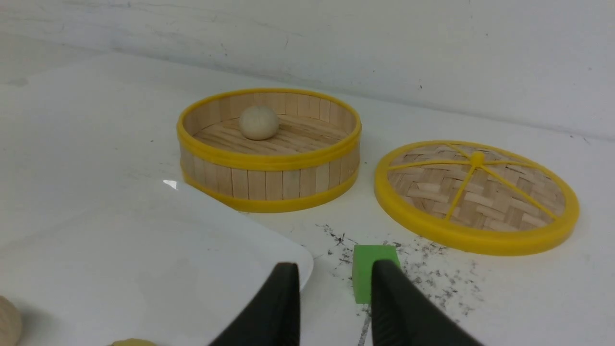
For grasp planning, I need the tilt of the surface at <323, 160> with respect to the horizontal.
87 degrees.

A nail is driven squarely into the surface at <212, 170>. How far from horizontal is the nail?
0 degrees.

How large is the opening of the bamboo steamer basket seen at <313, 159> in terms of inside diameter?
8.2 inches.

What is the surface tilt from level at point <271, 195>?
90 degrees.

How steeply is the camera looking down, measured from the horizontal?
29 degrees.

